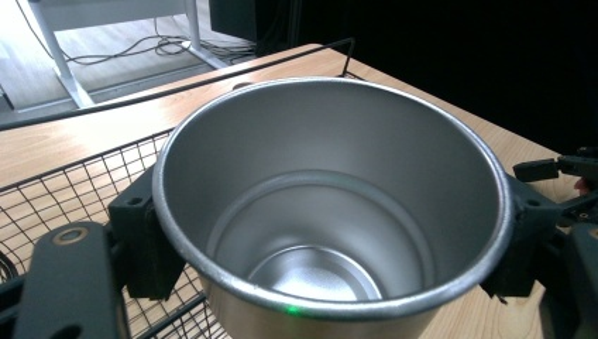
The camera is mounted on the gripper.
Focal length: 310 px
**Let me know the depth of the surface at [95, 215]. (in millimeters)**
I'd estimate 285 millimeters.

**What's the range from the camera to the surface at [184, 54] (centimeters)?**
Depth: 203.1 centimeters.

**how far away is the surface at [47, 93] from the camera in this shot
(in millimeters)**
Approximately 1554 millimeters.

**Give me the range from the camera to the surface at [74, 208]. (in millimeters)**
Looks like 288 millimeters.

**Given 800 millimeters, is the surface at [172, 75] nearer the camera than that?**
no

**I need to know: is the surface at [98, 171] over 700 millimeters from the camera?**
no

